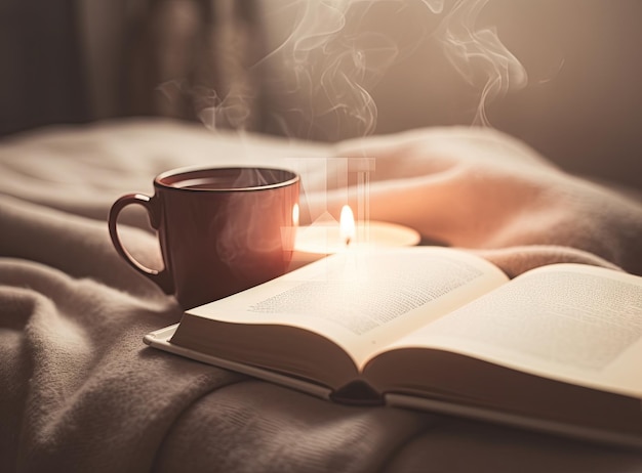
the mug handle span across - 3 cm
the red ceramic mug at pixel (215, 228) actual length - 10 cm
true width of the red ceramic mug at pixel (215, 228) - 7 cm
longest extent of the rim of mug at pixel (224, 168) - 8 cm
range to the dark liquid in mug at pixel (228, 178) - 66 cm
